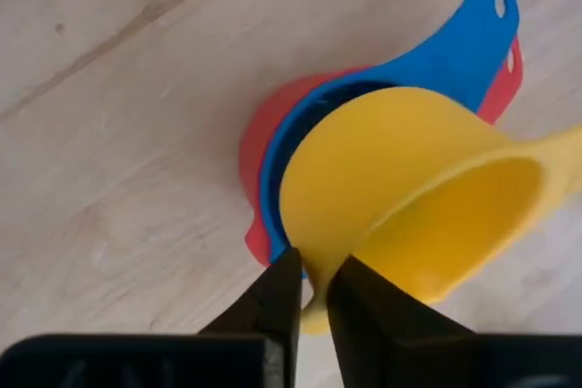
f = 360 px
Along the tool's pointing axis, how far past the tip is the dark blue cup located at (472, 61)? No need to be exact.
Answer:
5 cm
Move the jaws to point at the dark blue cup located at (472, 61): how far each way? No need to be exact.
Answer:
Right 7 cm, then up 6 cm
